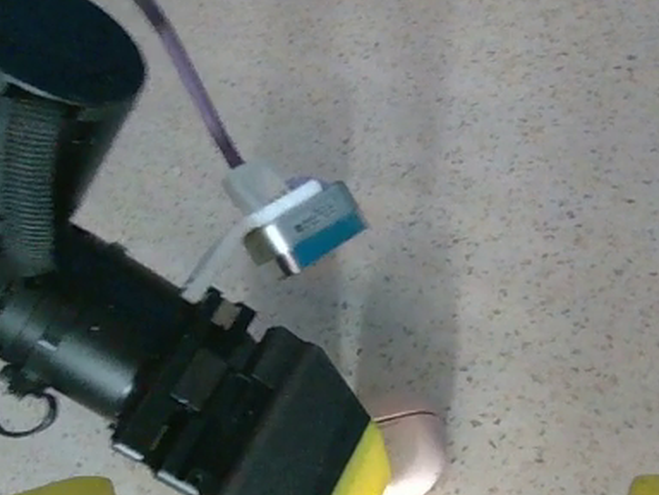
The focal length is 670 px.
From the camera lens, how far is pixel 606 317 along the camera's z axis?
11.50 inches

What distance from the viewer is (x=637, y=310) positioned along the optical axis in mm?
287

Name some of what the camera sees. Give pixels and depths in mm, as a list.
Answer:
- small blue-and-white connector (302, 224): 262 mm
- case (412, 446): 283 mm

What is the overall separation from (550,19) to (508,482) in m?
0.276

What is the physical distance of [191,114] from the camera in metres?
0.515

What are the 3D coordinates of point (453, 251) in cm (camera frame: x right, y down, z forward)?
(6.4, 0.2, 34.5)

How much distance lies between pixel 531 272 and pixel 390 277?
0.242 ft

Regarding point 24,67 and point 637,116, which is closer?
point 24,67

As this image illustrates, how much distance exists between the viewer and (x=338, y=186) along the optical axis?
10.67 inches

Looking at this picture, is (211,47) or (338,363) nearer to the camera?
(338,363)

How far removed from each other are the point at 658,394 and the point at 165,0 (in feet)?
1.790

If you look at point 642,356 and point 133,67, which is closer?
point 133,67

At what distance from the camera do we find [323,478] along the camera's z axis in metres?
0.229

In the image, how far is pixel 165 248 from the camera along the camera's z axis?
1.459ft

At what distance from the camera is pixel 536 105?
14.72 inches

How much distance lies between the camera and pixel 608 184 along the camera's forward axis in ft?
1.072

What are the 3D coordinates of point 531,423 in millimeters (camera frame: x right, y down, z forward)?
(86, 75, 282)

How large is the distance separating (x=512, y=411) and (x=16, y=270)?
203mm
